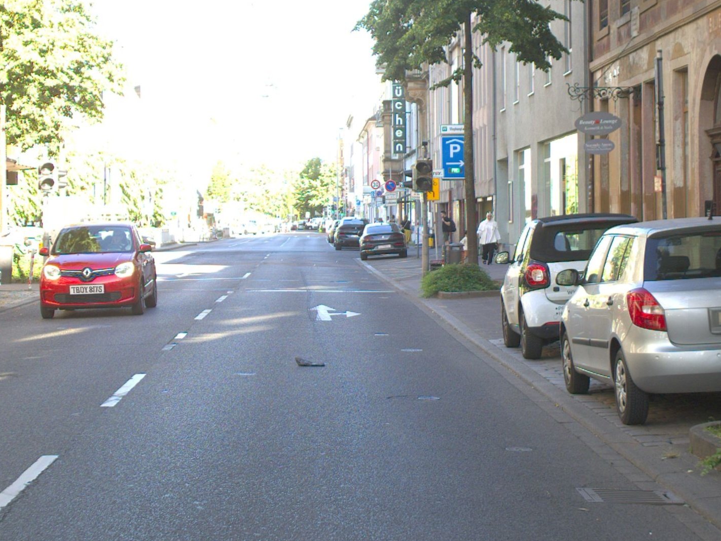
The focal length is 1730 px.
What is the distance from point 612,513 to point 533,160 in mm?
42157

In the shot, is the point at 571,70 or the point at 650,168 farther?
the point at 571,70

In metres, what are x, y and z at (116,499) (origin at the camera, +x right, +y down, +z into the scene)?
(-1.35, 1.26, 9.55)

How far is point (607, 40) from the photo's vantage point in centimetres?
3799

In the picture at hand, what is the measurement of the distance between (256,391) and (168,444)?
3363 mm

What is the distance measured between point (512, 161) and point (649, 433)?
43.3 metres

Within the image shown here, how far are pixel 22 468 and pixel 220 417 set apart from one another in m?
2.90

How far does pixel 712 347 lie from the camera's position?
1243 centimetres

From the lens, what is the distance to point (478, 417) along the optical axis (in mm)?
13704

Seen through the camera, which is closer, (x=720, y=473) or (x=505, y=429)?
(x=720, y=473)

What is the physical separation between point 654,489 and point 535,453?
151 centimetres

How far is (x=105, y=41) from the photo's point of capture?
54598 millimetres

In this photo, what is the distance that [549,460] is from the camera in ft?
37.3

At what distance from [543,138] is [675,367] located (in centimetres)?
3602

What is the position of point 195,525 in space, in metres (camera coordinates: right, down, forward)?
(-0.84, 1.28, 8.79)

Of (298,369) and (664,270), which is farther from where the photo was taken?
(298,369)

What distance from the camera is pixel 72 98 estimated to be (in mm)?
46132

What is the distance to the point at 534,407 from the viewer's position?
1459cm

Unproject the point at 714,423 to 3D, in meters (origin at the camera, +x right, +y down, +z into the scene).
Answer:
(2.62, 1.13, 12.93)

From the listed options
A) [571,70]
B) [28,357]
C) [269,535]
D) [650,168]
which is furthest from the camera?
[571,70]

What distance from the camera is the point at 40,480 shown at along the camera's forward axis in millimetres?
10211

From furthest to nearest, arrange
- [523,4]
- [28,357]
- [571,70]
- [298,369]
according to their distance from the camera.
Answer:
[571,70] > [523,4] > [28,357] > [298,369]

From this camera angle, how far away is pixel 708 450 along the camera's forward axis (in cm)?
1120
